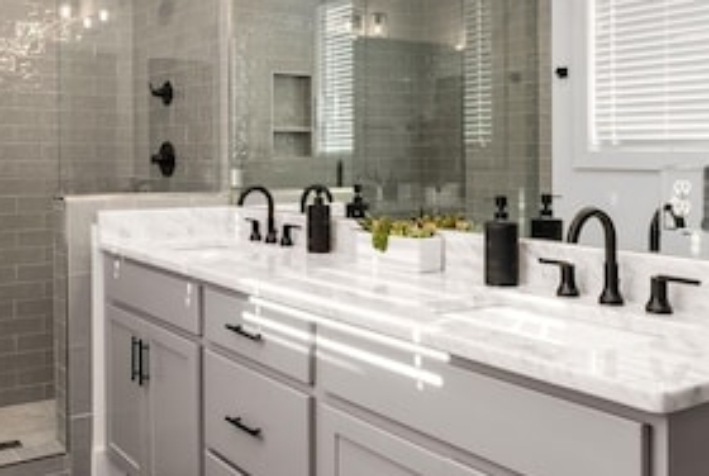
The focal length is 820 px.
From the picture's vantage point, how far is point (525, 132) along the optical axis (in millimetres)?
2185

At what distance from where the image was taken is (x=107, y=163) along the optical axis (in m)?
3.53

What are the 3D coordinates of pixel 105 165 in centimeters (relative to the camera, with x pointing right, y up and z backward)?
(-112, 32, -352)

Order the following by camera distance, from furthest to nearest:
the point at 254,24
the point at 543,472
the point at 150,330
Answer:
the point at 254,24
the point at 150,330
the point at 543,472

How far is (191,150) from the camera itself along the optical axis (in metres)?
3.48

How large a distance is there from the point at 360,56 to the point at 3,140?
4.92ft

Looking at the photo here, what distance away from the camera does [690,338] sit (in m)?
1.65

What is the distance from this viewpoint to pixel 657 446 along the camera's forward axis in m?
1.31

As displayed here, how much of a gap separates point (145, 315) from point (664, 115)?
1669 mm

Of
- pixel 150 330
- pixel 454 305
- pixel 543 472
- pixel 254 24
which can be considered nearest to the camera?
pixel 543 472

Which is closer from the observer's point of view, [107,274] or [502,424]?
[502,424]

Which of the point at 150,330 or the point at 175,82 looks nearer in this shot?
the point at 150,330

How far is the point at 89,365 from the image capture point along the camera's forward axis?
9.99 feet

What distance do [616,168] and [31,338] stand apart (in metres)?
2.39

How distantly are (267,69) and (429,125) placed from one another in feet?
2.88

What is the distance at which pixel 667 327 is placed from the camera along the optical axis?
5.73 ft

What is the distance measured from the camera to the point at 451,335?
1590 mm

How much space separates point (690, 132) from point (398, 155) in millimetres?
979

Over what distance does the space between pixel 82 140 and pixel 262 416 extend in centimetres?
187

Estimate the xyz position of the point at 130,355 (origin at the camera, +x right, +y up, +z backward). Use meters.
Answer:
(-0.79, -0.41, -2.81)

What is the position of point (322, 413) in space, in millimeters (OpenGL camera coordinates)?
(-82, -393, -1911)

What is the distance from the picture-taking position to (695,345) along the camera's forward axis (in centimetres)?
159

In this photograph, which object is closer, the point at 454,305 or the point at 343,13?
the point at 454,305
